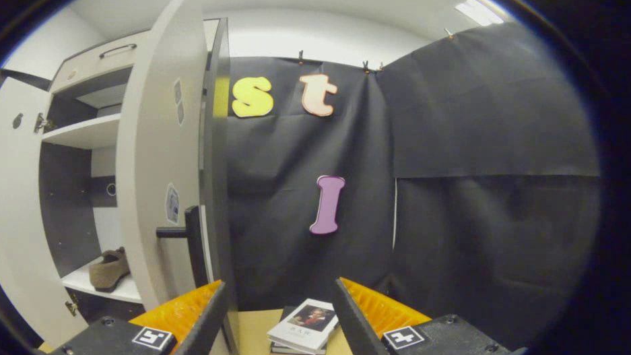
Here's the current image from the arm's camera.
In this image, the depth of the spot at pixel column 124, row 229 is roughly 96 millimeters.
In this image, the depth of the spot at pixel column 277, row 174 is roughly 931 millimeters.
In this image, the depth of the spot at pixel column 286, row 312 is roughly 651 millimeters.
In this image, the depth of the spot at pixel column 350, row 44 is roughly 1157 millimeters.
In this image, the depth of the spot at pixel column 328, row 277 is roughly 963 millimeters.
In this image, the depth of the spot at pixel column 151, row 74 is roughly 110 millimeters.
